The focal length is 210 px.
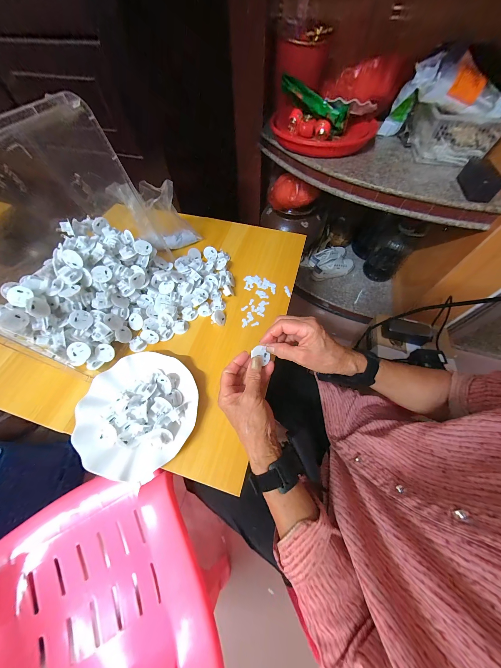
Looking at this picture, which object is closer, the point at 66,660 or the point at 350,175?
the point at 66,660

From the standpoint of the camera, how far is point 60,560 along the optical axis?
446 millimetres

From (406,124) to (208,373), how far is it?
3.493 feet

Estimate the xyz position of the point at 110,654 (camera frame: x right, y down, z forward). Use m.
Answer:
(-0.254, 0.580, 0.387)

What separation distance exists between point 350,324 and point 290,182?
0.715 metres

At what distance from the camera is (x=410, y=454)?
0.303 metres

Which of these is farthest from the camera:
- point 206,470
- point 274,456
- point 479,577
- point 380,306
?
point 380,306

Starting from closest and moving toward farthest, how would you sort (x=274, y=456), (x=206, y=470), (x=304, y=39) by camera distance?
1. (x=274, y=456)
2. (x=206, y=470)
3. (x=304, y=39)

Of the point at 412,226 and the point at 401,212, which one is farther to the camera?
the point at 412,226

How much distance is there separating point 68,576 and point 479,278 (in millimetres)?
1338

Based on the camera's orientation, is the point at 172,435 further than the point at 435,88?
No

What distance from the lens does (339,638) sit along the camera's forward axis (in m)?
0.210

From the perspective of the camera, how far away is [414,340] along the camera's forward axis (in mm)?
695

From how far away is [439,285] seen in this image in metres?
0.784

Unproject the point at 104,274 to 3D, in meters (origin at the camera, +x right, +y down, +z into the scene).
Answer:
(-0.264, -0.108, 0.387)

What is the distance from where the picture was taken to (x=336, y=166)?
0.681 meters

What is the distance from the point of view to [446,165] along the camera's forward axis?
0.667 m

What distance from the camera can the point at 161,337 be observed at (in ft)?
1.366

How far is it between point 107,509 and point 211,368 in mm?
435

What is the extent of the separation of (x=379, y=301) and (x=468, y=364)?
1.596 feet

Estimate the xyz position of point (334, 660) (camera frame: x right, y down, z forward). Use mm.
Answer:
(81, 313, 205)

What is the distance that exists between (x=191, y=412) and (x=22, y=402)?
30.0 centimetres

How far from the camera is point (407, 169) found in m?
0.674
